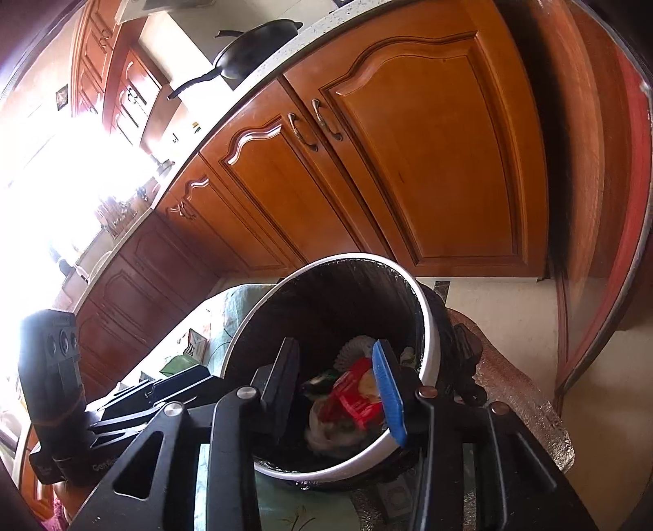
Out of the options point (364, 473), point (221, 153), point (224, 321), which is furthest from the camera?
point (221, 153)

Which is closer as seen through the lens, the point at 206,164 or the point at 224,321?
the point at 224,321

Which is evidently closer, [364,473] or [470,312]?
[364,473]

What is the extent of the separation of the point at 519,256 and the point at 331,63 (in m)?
0.593

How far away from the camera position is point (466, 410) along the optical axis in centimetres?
7.0

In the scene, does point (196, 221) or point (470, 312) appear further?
point (196, 221)

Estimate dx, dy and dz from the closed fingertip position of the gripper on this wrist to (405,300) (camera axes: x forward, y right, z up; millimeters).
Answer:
(80, 62, 18)

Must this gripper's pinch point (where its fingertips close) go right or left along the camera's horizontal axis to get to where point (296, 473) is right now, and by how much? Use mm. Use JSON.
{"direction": "left", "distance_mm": 22}

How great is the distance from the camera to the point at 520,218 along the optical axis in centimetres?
41.5

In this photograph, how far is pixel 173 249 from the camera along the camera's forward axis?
135.4 cm

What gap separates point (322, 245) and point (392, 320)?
593 mm

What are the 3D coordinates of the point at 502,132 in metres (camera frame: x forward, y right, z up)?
(0.305, 0.297, 0.256)

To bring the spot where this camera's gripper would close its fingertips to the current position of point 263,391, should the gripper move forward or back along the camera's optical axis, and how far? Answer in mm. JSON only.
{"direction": "back", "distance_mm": 46}

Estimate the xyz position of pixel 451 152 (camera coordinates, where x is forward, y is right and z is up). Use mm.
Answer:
(391, 225, 240)

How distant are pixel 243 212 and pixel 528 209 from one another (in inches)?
34.25

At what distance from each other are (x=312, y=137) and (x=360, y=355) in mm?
458

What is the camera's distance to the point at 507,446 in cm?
4.9

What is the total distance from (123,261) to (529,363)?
187.4 centimetres

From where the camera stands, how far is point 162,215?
48.55 inches

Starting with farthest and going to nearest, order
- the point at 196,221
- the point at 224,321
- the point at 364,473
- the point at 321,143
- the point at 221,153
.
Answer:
1. the point at 196,221
2. the point at 221,153
3. the point at 321,143
4. the point at 224,321
5. the point at 364,473

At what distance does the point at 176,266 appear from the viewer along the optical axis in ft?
4.523

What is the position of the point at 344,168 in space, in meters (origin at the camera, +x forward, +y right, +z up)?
(0.540, 0.030, 0.256)

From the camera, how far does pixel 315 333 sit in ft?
0.939

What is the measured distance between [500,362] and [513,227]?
0.300 m

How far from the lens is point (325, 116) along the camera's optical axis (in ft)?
1.430

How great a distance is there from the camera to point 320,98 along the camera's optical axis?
1.326 feet

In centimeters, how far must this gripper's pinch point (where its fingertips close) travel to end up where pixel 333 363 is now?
18.3
